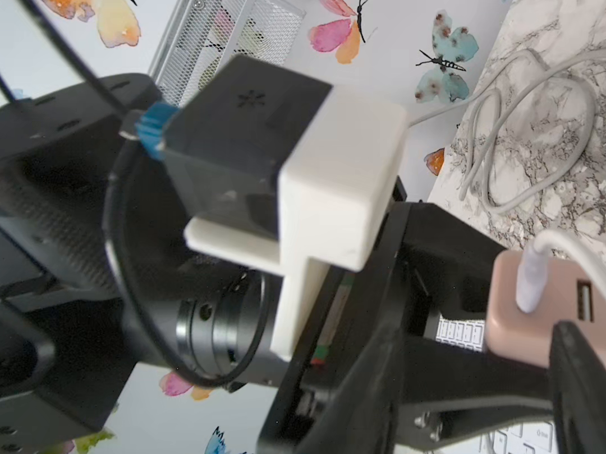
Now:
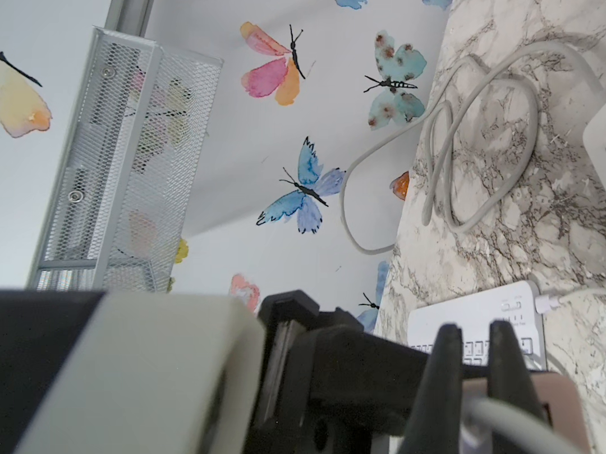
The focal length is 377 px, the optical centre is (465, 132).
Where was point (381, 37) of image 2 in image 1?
[440, 16]
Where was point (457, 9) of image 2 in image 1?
[520, 2]
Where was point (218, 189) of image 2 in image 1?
hidden
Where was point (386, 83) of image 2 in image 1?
[437, 60]
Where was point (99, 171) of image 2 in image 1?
[177, 91]
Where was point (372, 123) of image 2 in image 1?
[418, 96]
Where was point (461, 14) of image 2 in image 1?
[523, 9]
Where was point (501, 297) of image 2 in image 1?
hidden
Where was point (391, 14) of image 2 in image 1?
out of view
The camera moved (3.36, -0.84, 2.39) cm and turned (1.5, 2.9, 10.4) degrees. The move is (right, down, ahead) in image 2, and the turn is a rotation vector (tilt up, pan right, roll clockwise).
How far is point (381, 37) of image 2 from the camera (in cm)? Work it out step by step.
Match in image 1: (440, 16)
Lens distortion: small, but non-square pixels can throw off triangulation
Estimated depth: about 61.9 cm
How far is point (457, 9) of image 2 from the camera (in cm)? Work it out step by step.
Match in image 1: (520, 2)
Lens distortion: small, but non-square pixels can throw off triangulation
Estimated depth: about 55.6 cm
